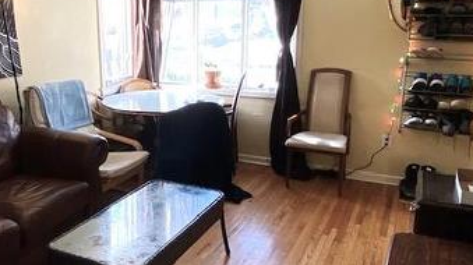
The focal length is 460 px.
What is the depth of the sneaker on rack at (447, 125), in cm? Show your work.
Edges: (448, 114), (448, 136)
Actual size across the view ≈ 16.3 cm
Apparent size = 136 - 114 = 22 px
Depth = focal length · actual size / apparent size = 460 · 16.3 / 22 = 340.8 cm
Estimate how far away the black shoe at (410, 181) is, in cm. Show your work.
Edges: (411, 163), (405, 200)
Actual size across the view ≈ 30.7 cm
Apparent size = √((411 - 405)² + (200 - 163)²) = 37 px
Depth = focal length · actual size / apparent size = 460 · 30.7 / 37 = 381.7 cm
